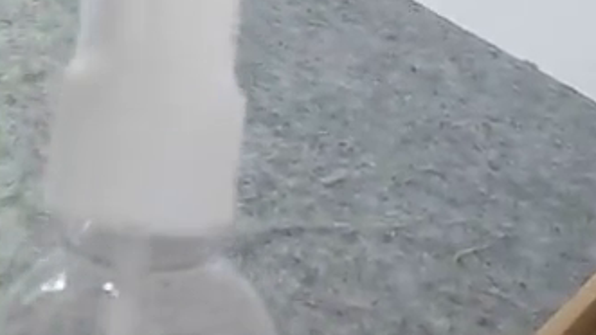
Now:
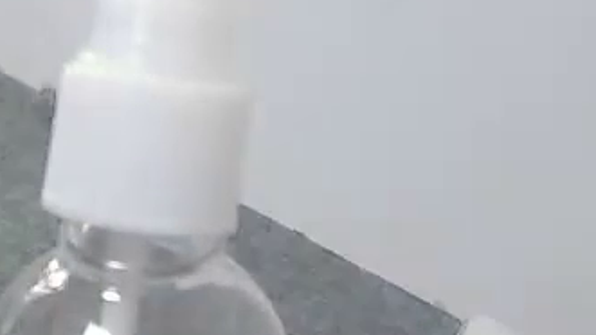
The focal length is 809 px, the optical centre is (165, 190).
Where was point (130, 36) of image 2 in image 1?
moved
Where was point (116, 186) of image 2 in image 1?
moved
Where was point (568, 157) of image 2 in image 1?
out of view
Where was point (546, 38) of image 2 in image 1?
out of view
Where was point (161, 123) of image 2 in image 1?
moved
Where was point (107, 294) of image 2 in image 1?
moved
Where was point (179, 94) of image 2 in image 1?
moved
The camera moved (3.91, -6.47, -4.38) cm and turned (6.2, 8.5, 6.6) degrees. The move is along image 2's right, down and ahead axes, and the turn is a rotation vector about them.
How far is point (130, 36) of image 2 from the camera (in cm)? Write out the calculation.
Same point in image 1: it moved, so can't triangulate
Depth ≈ 9.8 cm
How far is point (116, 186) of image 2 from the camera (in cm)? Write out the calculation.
Same point in image 1: it moved, so can't triangulate
Depth ≈ 9.9 cm
